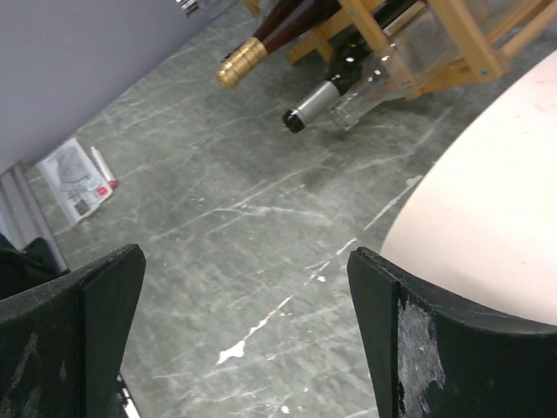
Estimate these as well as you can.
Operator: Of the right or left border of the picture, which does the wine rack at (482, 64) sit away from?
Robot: left
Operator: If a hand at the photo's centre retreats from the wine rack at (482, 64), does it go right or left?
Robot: left
